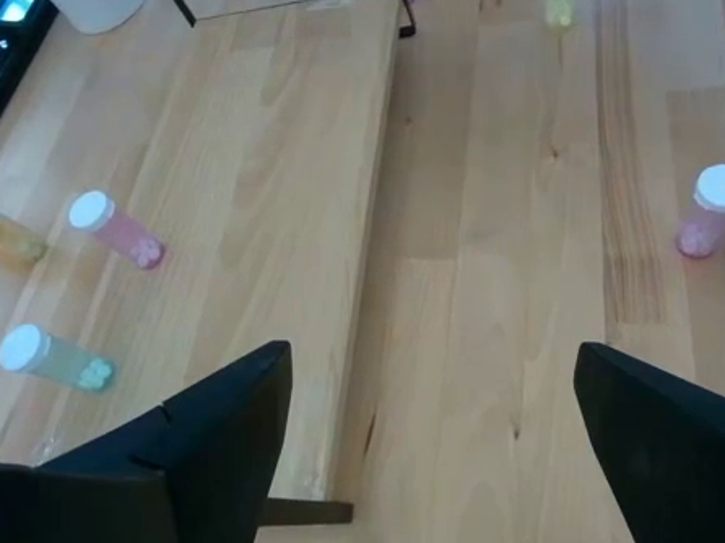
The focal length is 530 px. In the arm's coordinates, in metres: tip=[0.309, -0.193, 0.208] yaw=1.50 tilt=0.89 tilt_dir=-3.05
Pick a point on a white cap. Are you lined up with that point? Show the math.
White cap: pixel (724, 195)
Going straight down, the gripper lands at: (479, 507)
Gap right in the picture ~ 0.142 m
Gap up in the picture ~ 0.136 m
Picture right, in the arm's axes = (cos(yaw), sin(yaw)) = (cos(1.50), sin(1.50)) = (0.071, 0.997)
Picture up, in the arm's axes = (-sin(yaw), cos(yaw)) = (-0.997, 0.071)
Move = gap right * picture right + gap up * picture up = 0.142 * (0.071, 0.997) + 0.136 * (-0.997, 0.071) = (-0.126, 0.151) m
Goal = tip + move = (0.309, -0.193) + (-0.126, 0.151) = (0.183, -0.042) m
Length of the move = sqrt((-0.126)**2 + 0.151**2) = 0.197 m
Lined up (within 0.02 m)? 0.197 >= 0.02, so no
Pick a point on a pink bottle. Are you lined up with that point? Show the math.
Pink bottle: pixel (95, 215)
Going straight down, the gripper lands at: (479, 507)
Gap right in the picture ~ -0.213 m
Gap up in the picture ~ 0.157 m
Picture right, in the arm's axes = (cos(yaw), sin(yaw)) = (cos(1.50), sin(1.50)) = (0.071, 0.997)
Picture up, in the arm's axes = (-sin(yaw), cos(yaw)) = (-0.997, 0.071)
Move = gap right * picture right + gap up * picture up = -0.213 * (0.071, 0.997) + 0.157 * (-0.997, 0.071) = (-0.172, -0.201) m
Goal = tip + move = (0.309, -0.193) + (-0.172, -0.201) = (0.137, -0.394) m
Length of the move = sqrt((-0.172)**2 + (-0.201)**2) = 0.265 m
Lined up (within 0.02 m)? 0.265 >= 0.02, so no
